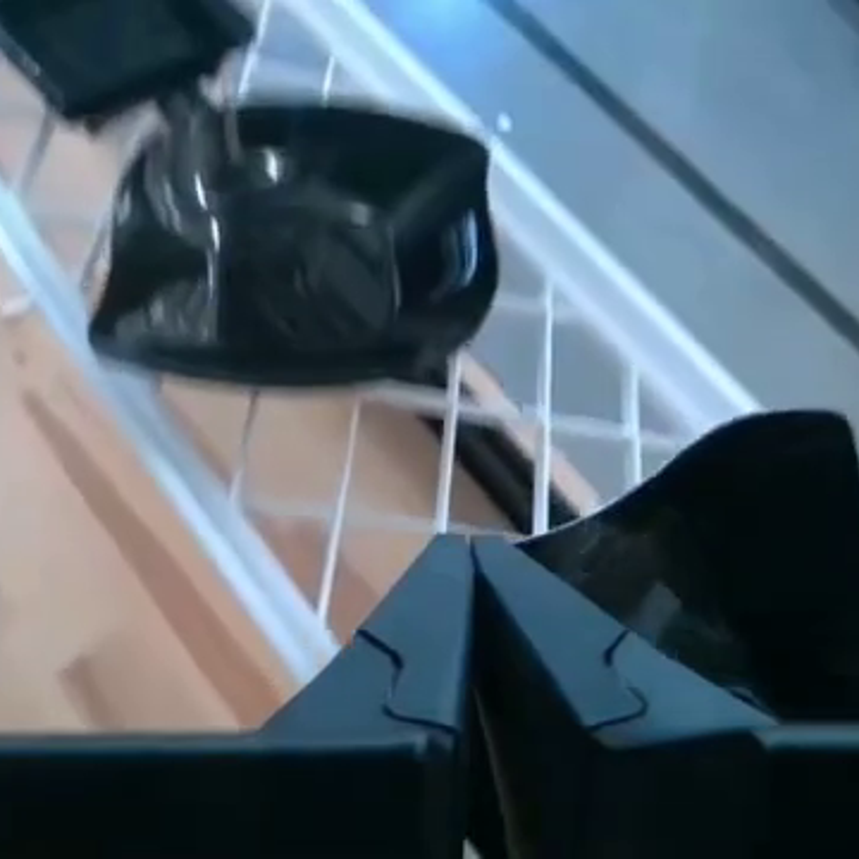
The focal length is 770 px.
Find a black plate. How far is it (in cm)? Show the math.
Position in the image: (344, 299)
Opposite edges: (113, 245), (495, 245)
Size in pixels = 495 − 113 = 382 px
Real size ≈ 8.9 cm
Depth = focal length × real size ÷ size in pixels = 770 × 8.9 ÷ 382 = 17.9 cm
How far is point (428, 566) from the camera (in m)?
0.091
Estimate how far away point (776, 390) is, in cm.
162.9
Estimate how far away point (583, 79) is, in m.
1.959
